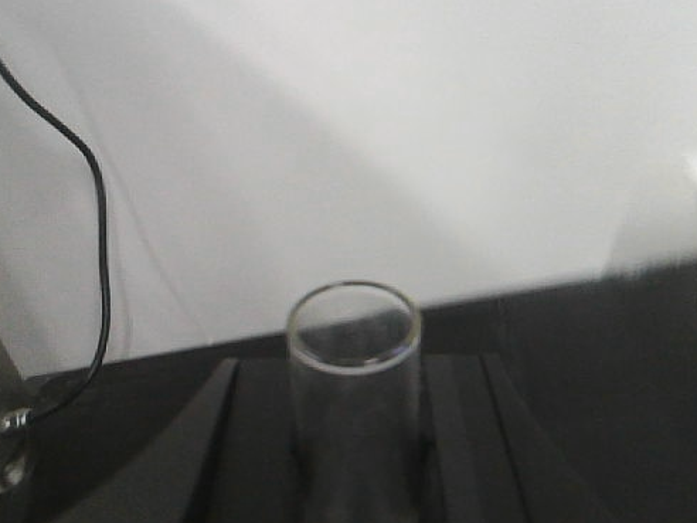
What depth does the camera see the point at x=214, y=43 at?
about 21.5 in

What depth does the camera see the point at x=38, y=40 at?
about 21.9 in

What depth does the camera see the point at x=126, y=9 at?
about 21.2 in

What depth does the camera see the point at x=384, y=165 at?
about 23.0 in

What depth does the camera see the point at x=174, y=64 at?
about 22.0 in

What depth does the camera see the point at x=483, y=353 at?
about 22.6 in

